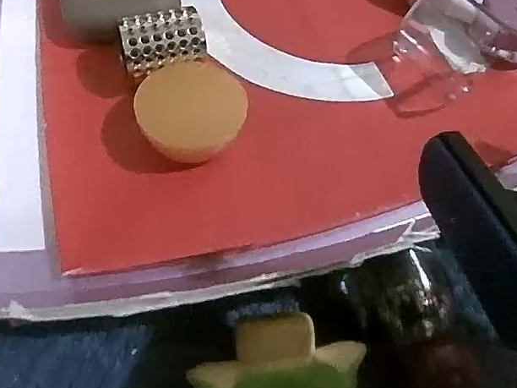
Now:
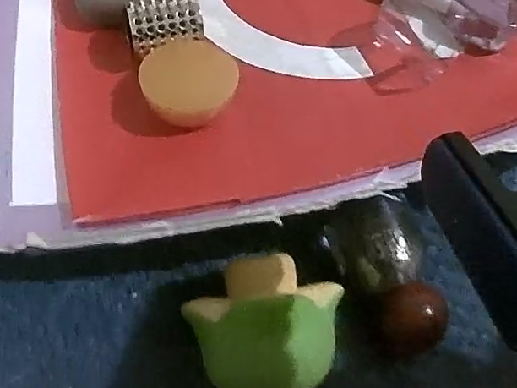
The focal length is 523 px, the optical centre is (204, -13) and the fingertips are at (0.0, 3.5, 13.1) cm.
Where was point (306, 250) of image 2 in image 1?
[322, 300]
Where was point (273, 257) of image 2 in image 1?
[288, 316]
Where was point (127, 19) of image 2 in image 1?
[120, 37]
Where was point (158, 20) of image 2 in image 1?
[155, 40]
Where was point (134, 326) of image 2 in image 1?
[134, 385]
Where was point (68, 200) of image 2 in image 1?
[57, 247]
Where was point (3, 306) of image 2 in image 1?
out of view
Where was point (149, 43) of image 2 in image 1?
[146, 66]
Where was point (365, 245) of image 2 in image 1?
[390, 297]
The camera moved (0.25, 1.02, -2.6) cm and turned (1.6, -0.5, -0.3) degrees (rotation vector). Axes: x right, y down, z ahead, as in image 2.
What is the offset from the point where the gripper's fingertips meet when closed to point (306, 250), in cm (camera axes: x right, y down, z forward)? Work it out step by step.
Same point in image 1: (322, 300)
Lens distortion: too large to triangulate
Estimated depth ≈ 16.6 cm
Right of the camera ≈ 3.6 cm
Down from the camera ≈ 9.3 cm
From the fingertips = (right, down, depth) - fingertips = (3.6, 9.3, 16.6) - (0.0, 3.5, 13.1) = (3.6, 5.8, 3.5) cm
Between the fingers? no
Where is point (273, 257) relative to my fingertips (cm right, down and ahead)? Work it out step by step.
Same point in image 1: (288, 316)
Lens distortion: too large to triangulate
Estimated depth ≈ 14.0 cm
Right of the camera ≈ 2.0 cm
Down from the camera ≈ 8.0 cm
From the fingertips = (right, down, depth) - fingertips = (2.0, 8.0, 14.0) - (0.0, 3.5, 13.1) = (2.0, 4.5, 0.9) cm
Between the fingers? no
